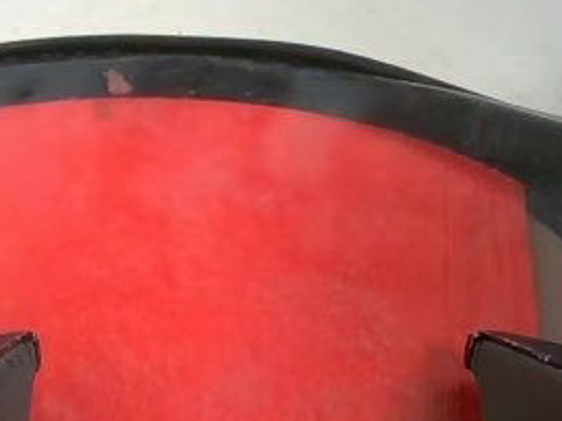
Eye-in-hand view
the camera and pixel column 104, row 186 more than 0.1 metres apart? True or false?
true
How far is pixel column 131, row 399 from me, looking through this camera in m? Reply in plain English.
Pixel column 131, row 399 sits about 0.108 metres away.
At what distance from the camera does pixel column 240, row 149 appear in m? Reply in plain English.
About 0.144 metres.
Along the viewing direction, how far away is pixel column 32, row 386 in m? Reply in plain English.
Maybe 0.099 metres.
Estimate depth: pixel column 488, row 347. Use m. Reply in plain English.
Its depth is about 0.104 metres.
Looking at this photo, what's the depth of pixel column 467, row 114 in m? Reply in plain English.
It's 0.143 metres away.
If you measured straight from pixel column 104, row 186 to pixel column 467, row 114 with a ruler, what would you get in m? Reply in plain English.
Somewhere around 0.062 metres.
